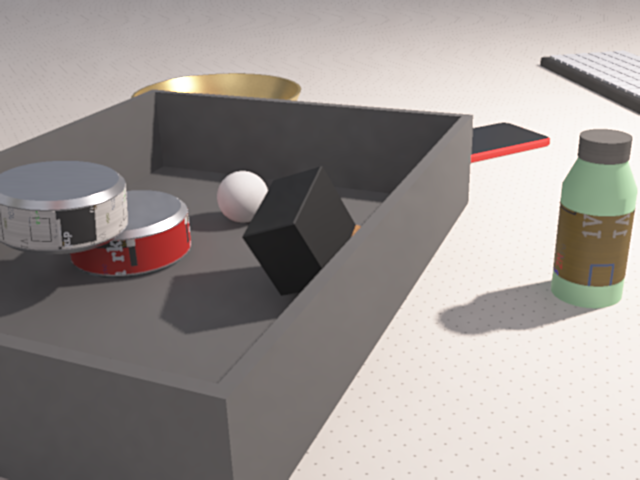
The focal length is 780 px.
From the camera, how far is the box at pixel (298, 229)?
around 457 mm
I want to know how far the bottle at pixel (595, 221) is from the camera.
around 459 mm
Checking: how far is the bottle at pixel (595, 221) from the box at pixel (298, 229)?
around 175 mm
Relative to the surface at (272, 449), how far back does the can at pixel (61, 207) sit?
around 138 mm
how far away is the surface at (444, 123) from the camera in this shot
around 620 mm
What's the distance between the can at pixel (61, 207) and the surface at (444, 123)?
around 305 mm
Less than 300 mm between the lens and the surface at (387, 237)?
nope
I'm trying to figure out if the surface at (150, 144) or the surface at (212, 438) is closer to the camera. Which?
the surface at (212, 438)
